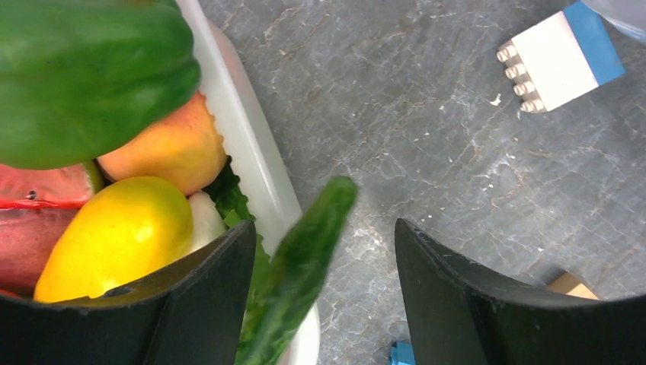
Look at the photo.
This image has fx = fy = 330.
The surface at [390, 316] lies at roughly 334 mm from the camera.
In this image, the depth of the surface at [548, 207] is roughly 294 mm.
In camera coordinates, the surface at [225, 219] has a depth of 193 mm.
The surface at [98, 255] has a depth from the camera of 138 mm.
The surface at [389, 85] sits 299 mm from the camera.
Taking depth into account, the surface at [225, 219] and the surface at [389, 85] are 192 mm apart.
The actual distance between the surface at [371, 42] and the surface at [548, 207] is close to 218 mm.
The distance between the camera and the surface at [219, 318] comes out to 96 mm.
